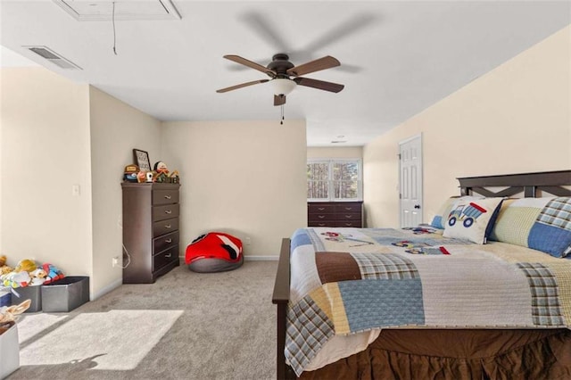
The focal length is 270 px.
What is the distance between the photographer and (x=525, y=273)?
1.35 m

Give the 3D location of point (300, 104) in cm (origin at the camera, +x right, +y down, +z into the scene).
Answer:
(20, -114, 363)

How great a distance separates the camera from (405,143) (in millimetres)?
4492

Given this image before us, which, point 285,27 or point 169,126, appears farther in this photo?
point 169,126

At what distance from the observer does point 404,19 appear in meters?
1.79

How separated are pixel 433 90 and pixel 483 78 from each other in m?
0.49

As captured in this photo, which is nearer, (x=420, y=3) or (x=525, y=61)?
(x=420, y=3)

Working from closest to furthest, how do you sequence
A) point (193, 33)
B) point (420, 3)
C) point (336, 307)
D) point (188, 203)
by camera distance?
point (336, 307) < point (420, 3) < point (193, 33) < point (188, 203)

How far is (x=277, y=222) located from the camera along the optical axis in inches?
176

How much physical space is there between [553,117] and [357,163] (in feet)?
17.4

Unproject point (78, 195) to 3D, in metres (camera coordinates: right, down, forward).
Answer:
(-2.18, 0.06, 2.86)

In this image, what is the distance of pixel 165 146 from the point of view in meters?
4.47

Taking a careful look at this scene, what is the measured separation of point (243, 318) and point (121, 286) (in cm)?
183

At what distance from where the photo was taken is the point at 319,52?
2197 millimetres

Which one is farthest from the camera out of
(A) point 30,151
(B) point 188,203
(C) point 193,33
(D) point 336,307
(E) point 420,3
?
(B) point 188,203

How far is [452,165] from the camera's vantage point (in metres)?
3.19

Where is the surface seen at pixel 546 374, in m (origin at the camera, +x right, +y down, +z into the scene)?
(1.31, 0.93, 1.36)

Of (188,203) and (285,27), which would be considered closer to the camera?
(285,27)

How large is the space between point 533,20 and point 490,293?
184 centimetres

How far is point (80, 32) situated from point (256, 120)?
106 inches

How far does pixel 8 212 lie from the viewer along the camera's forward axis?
282 cm

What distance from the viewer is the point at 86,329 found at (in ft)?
7.44

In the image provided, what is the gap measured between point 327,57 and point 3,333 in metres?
2.73
